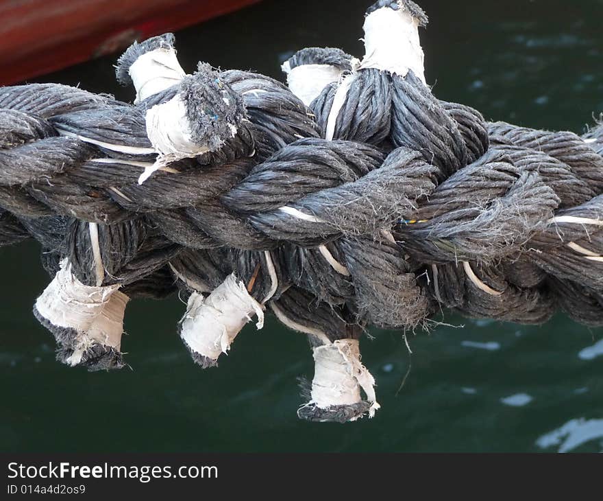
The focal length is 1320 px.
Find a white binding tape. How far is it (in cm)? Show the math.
Pixel: (83, 310)
Endpoints: (48, 285), (120, 338)
Apparent size = √((120 - 48)² + (338 - 285)²) = 89 px
Physical size ≈ 5.0 cm
Depth = focal length × physical size / apparent size = 1320 × 5.0 / 89 = 74.2 cm
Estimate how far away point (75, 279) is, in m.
0.721
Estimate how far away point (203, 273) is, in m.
0.756
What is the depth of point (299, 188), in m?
0.665
